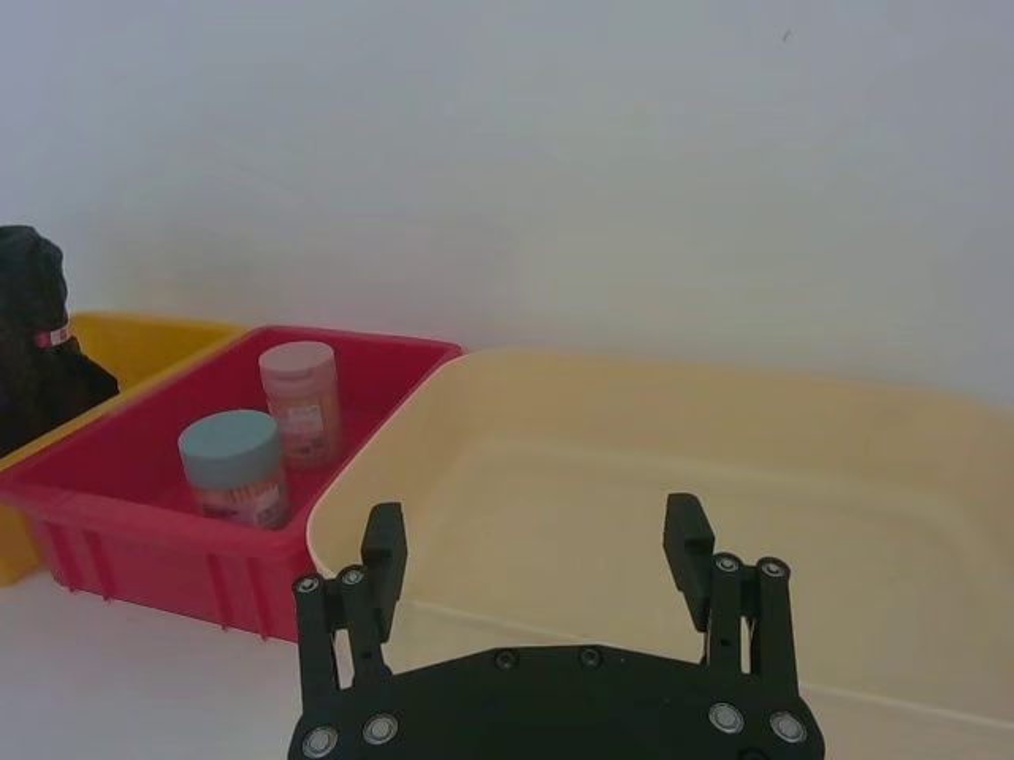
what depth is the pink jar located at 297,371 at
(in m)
0.405 m.
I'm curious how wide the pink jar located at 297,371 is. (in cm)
4.4 cm.
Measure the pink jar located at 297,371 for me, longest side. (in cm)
8.7 cm.
